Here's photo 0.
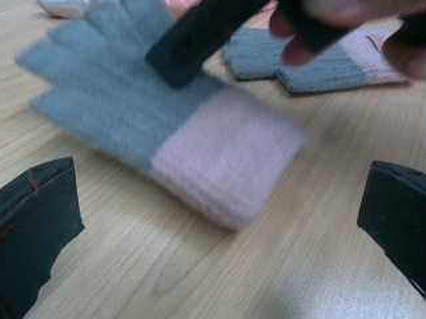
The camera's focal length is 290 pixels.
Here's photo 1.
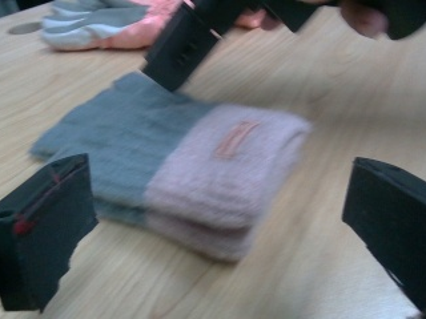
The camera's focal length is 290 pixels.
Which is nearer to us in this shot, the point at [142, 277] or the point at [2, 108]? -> The point at [142, 277].
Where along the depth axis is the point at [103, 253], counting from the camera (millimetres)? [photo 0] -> 124 mm.
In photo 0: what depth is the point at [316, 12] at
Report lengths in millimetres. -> 110 mm.
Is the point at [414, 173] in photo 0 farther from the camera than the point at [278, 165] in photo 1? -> No.
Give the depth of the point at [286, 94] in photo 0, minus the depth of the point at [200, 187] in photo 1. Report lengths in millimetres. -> 94 mm.
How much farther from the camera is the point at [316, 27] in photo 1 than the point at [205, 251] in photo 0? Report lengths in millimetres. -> 230 mm.
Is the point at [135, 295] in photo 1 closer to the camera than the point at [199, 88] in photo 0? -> Yes.
